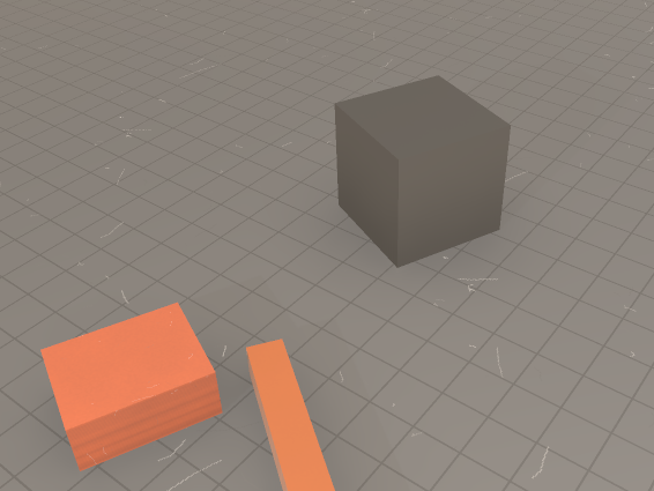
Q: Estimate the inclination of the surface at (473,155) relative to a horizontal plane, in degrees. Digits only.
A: 90
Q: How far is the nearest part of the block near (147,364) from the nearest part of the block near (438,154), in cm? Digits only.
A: 8.2
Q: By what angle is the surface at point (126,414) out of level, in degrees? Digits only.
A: 89
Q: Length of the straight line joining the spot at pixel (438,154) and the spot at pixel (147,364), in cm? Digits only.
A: 12.0
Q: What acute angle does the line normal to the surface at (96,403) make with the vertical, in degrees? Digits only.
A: 0
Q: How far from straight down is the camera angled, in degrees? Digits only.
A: 52
